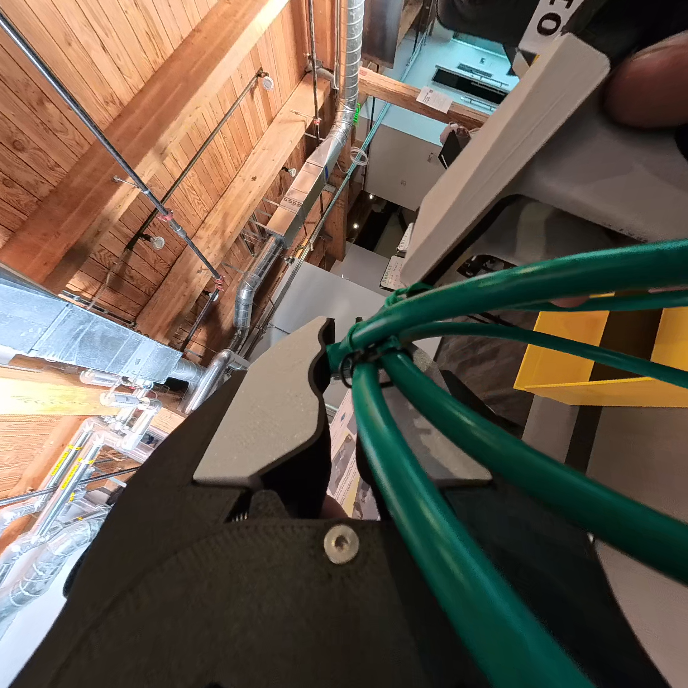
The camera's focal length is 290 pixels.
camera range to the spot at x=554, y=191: 0.07 meters
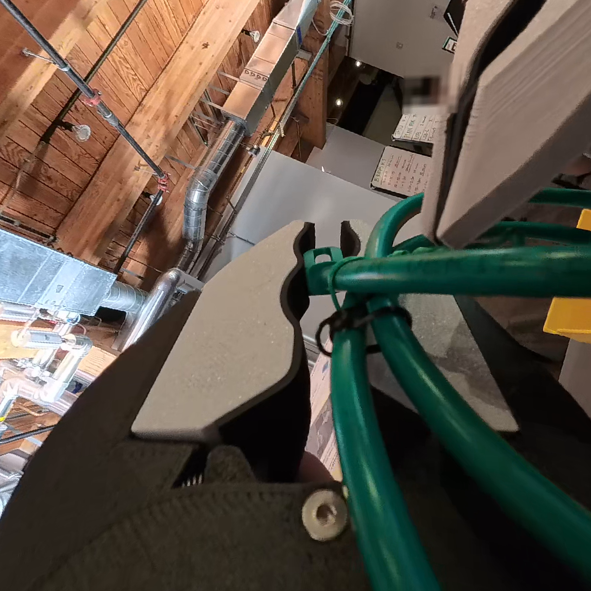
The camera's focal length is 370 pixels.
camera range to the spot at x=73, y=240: 3.11 meters
